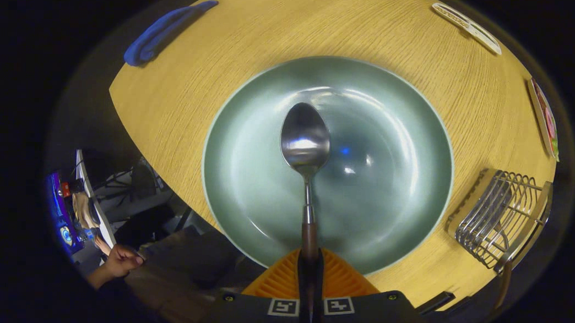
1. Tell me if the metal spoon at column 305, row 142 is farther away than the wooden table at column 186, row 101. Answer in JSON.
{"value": false}
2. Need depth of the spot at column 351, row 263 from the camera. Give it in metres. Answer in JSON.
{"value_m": 0.133}
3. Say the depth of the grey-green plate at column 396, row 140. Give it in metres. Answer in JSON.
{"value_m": 0.130}
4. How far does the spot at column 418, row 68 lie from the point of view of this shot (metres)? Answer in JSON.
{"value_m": 0.123}
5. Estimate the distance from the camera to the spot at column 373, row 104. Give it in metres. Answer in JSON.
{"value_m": 0.132}
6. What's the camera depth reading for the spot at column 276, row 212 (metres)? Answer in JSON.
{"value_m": 0.156}
